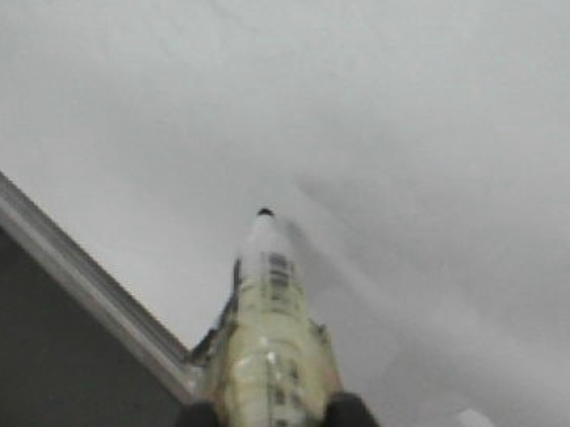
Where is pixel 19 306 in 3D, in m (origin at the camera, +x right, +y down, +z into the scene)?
(-0.410, 0.144, 1.180)

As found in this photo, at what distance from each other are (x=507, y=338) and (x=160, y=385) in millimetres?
129

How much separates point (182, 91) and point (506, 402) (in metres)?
0.118

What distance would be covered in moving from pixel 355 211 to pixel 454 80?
0.043 meters

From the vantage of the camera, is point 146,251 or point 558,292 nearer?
point 558,292

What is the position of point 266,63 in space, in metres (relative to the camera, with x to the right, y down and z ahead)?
(-0.005, -0.037, 0.194)

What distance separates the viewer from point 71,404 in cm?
111.1

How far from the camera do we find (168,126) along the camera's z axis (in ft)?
0.736

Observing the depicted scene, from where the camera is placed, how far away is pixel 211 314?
0.241 m

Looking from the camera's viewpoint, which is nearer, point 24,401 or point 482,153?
point 482,153

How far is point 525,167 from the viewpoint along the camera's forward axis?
0.160m

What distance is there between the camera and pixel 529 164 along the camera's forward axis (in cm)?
15.9

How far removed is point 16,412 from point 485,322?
1.068 m

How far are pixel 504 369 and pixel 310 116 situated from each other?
0.076 meters

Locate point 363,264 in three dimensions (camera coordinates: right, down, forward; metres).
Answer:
(0.020, 0.013, 0.196)

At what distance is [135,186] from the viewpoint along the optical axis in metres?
0.243

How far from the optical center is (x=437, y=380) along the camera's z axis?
0.193 meters

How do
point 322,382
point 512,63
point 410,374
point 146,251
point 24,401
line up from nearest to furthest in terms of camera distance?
point 322,382 → point 512,63 → point 410,374 → point 146,251 → point 24,401

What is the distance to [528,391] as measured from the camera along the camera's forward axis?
177 mm

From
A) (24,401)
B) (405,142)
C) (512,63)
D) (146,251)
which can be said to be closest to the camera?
(512,63)

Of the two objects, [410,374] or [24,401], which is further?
[24,401]

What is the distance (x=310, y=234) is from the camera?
0.669 feet

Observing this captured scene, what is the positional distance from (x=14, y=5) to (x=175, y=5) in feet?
0.236
